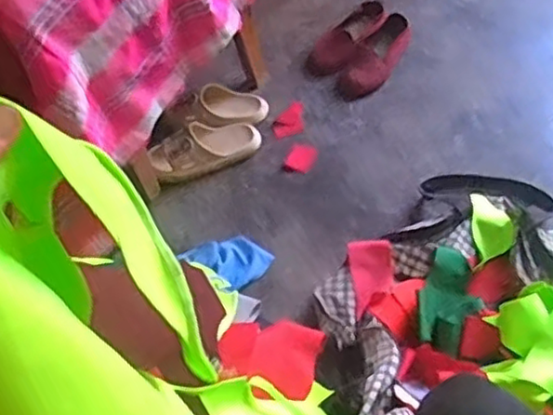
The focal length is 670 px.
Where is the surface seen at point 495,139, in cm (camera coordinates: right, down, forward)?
(42.7, -13.3, 128.7)

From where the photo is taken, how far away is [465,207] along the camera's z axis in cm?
109.9

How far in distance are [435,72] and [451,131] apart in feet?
0.559

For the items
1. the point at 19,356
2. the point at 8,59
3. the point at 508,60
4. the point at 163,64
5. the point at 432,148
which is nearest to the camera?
the point at 19,356

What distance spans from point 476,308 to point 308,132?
1.668 feet

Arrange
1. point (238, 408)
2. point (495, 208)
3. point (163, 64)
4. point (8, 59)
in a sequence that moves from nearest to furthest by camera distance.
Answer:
point (238, 408)
point (8, 59)
point (163, 64)
point (495, 208)

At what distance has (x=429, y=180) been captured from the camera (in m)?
1.221

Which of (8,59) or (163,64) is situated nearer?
(8,59)

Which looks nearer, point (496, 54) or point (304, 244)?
point (304, 244)

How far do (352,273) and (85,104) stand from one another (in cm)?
47.0

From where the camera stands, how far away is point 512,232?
108.0cm

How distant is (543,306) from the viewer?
3.139ft

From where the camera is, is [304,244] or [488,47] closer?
[304,244]

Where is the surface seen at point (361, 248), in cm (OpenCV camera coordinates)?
(13.3, 6.4, 105.2)

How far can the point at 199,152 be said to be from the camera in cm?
130.6

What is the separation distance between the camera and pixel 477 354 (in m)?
0.967

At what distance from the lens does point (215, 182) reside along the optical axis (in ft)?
4.256

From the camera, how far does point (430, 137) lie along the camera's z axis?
1307 mm

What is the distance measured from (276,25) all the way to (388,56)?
0.293 meters

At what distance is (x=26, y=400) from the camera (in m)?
0.273

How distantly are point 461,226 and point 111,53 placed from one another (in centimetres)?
59.9

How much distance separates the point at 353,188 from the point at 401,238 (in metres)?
0.203

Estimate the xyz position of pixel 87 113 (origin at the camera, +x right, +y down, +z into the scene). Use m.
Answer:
(-0.247, -0.123, 0.885)
